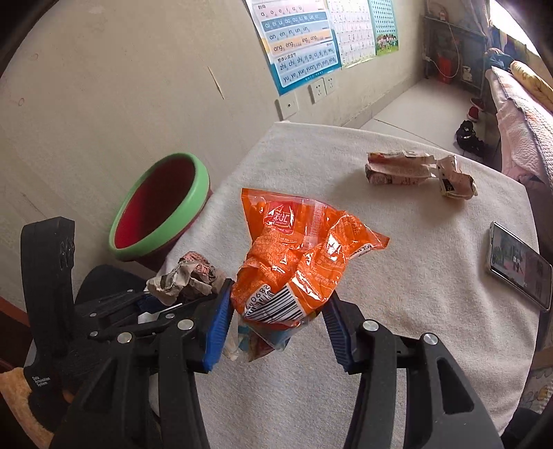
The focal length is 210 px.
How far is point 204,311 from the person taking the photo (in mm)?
87

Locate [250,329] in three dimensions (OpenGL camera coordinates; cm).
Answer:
(-1.5, -5.2, -10.5)

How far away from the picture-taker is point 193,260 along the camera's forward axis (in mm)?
170

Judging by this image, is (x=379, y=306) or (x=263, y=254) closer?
(x=263, y=254)

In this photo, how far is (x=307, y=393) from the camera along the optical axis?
15.5 cm

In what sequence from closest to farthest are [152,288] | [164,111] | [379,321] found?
[152,288] < [379,321] < [164,111]

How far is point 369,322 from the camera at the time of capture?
0.075 m

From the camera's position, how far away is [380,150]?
28.9 cm

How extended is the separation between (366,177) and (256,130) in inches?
19.62

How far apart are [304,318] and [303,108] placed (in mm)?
819

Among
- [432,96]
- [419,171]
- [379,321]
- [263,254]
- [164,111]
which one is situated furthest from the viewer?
[432,96]

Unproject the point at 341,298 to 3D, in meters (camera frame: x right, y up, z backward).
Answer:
(0.064, -0.065, -0.197)

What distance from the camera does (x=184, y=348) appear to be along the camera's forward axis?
64 millimetres

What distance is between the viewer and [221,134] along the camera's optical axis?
568 mm

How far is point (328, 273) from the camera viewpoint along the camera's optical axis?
0.345 ft

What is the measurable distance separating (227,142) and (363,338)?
646 millimetres

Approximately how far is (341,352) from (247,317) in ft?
0.148

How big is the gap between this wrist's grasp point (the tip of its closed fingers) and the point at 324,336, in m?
0.093

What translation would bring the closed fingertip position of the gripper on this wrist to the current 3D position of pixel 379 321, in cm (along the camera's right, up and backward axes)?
(9.7, -4.8, -4.4)

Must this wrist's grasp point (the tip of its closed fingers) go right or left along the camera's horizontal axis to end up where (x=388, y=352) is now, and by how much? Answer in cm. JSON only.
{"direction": "right", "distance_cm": 3.8}

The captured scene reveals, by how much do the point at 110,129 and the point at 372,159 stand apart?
1.800 ft

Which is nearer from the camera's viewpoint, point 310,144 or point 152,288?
point 152,288

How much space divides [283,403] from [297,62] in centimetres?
87.4

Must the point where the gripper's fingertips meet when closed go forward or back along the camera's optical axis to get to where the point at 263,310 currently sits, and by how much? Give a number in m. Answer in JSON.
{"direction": "back", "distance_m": 0.037}

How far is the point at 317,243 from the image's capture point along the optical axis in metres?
0.112

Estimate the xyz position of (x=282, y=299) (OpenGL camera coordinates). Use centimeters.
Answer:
(0.3, -3.0, -9.2)

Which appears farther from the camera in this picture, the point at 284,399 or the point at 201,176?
the point at 201,176
